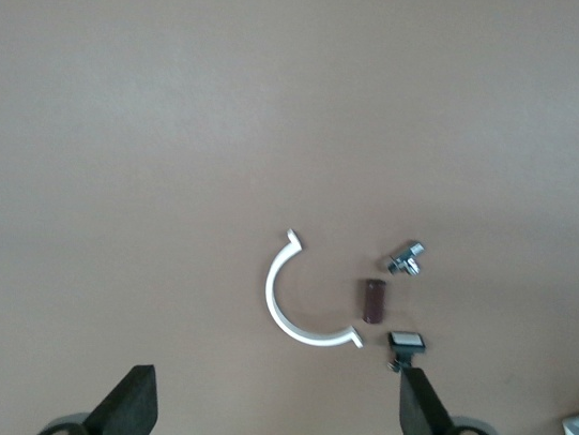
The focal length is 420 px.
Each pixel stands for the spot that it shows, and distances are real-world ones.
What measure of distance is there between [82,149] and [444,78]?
0.519 metres

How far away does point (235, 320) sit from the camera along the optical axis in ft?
2.081

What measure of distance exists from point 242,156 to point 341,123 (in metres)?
0.148

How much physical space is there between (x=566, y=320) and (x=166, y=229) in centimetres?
61.7

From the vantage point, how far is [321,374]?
0.639 m

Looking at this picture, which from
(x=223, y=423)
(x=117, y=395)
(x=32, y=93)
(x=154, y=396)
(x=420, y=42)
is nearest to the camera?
(x=117, y=395)

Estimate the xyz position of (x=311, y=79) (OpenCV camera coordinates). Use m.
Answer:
(0.031, -0.188, 0.575)

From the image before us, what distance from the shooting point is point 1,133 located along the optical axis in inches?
24.09

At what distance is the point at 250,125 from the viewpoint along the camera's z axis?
1.933 ft

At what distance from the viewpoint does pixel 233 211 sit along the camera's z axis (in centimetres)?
60.9

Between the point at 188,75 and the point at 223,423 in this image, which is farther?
the point at 223,423

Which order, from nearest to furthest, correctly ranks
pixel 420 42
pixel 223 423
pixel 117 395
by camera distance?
pixel 117 395 → pixel 420 42 → pixel 223 423

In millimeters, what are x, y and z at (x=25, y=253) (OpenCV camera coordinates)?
(-401, 55, 638)

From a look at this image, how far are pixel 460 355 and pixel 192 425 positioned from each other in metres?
0.445

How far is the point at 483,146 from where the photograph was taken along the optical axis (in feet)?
1.881

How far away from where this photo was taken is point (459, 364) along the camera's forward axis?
62.3 cm

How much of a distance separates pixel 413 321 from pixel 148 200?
0.435m

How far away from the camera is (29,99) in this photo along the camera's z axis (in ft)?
1.975

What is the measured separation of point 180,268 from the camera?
0.627m

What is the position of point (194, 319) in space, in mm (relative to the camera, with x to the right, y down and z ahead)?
(-146, 158, 638)

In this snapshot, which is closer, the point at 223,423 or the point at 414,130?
the point at 414,130

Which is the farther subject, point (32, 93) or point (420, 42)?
point (32, 93)

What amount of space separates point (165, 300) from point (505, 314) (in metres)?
0.517
